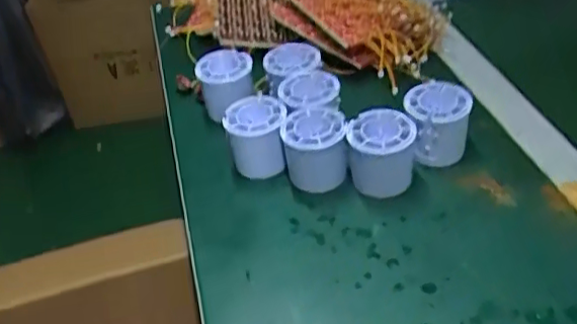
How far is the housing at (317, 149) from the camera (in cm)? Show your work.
Opposite edges: (313, 106), (313, 193)
Actual span ≈ 7.5 cm
Apparent span = 193 − 106 = 87 px
Focal length ≈ 620 px
Distance from the camera = focal length × actual span ÷ apparent span = 620 × 7.5 ÷ 87 = 53.4 cm
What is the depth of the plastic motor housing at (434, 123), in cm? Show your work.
Opposite edges: (438, 80), (438, 167)
Actual span ≈ 7.5 cm
Apparent span = 167 − 80 = 87 px
Distance from the camera = focal length × actual span ÷ apparent span = 620 × 7.5 ÷ 87 = 53.4 cm
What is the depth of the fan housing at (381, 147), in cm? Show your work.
Opposite edges: (381, 108), (381, 198)
Actual span ≈ 7.5 cm
Apparent span = 198 − 108 = 90 px
Distance from the camera = focal length × actual span ÷ apparent span = 620 × 7.5 ÷ 90 = 51.7 cm
